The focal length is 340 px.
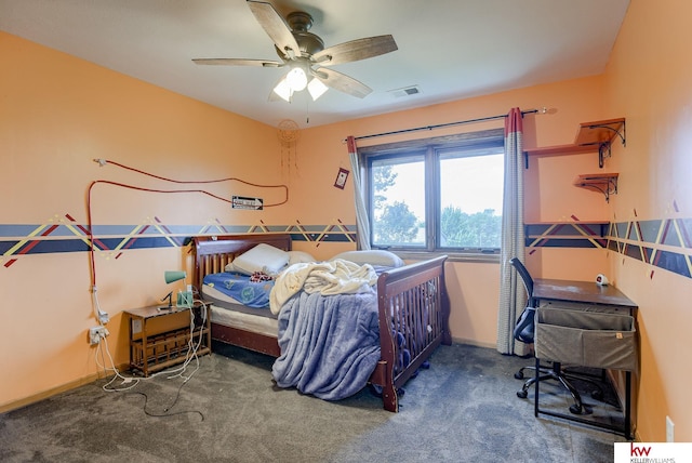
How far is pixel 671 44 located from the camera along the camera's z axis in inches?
57.0

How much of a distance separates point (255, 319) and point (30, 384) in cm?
158

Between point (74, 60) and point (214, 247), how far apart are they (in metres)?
1.92

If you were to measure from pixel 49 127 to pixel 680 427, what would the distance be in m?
4.02

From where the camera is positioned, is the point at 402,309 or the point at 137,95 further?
the point at 137,95

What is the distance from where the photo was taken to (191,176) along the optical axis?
11.6ft

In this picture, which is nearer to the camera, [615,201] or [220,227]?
[615,201]

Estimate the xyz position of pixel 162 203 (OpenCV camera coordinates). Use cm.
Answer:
(-175, -26, 329)

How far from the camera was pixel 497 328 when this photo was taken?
3279mm

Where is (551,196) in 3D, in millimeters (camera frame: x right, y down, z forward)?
(1904, -325, 3188)

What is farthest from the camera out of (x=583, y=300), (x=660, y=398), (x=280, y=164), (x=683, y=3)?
(x=280, y=164)

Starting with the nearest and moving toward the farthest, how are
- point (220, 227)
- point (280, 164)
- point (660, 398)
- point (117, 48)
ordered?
point (660, 398) → point (117, 48) → point (220, 227) → point (280, 164)

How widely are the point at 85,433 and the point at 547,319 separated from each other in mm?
2866

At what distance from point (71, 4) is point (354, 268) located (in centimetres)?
258

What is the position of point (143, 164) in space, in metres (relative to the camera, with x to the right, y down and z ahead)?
(-1.84, -0.60, 3.13)

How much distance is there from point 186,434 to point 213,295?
1487mm

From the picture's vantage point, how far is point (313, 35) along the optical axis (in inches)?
84.7

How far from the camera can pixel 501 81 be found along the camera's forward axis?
3.16 m

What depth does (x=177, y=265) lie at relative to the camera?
11.2ft

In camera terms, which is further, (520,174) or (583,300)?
(520,174)

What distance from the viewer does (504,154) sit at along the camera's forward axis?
3.31 meters

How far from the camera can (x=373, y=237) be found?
4.22 metres

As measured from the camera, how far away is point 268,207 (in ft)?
14.6
